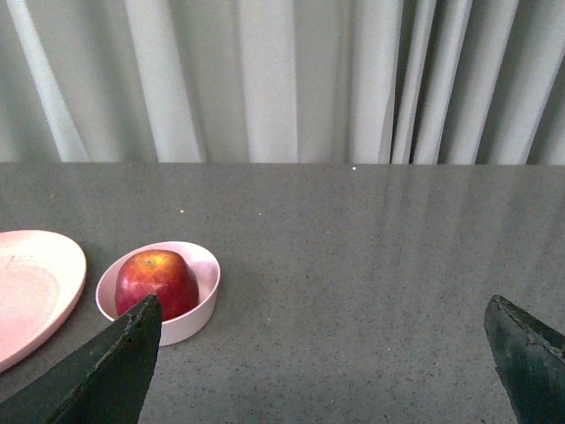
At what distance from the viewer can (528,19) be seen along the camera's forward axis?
564 mm

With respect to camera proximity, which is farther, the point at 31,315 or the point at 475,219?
the point at 475,219

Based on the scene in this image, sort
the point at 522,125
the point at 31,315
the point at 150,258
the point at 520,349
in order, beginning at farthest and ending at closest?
the point at 522,125 > the point at 31,315 > the point at 150,258 > the point at 520,349

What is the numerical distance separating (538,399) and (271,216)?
1.611ft

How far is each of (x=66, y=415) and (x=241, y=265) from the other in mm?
409

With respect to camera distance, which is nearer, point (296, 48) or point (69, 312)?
point (69, 312)

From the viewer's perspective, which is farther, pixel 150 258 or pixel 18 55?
pixel 18 55

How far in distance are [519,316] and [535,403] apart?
0.059 ft

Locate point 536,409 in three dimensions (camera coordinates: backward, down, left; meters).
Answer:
(-0.080, 0.042, -0.054)

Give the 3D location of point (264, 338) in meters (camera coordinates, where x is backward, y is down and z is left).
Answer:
(-0.379, 0.123, 0.017)

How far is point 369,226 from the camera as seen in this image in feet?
1.771

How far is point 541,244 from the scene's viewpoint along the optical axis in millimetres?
500

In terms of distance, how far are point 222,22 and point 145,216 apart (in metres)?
0.323

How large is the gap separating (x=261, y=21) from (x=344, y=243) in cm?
35.3

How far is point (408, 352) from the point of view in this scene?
0.363m

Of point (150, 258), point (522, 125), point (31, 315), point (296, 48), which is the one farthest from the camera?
point (522, 125)

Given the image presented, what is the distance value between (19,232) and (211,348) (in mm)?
315

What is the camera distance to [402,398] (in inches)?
12.76

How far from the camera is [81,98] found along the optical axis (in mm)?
665

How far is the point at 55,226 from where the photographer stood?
1.811ft

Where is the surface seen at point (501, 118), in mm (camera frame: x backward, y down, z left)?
(-657, -159, -374)

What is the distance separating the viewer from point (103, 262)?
483mm

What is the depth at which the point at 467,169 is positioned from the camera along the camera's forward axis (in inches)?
27.44
